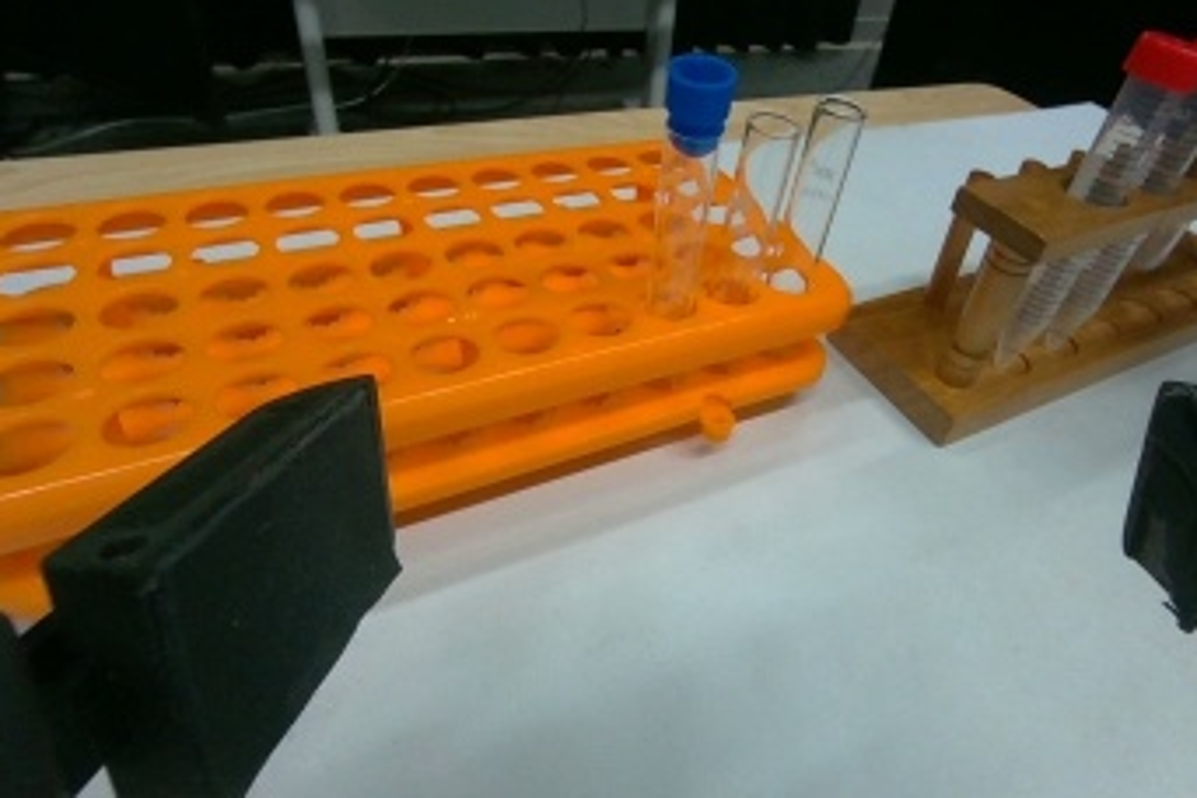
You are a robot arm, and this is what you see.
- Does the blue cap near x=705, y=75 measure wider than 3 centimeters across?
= No
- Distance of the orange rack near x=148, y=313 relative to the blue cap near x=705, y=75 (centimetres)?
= 16
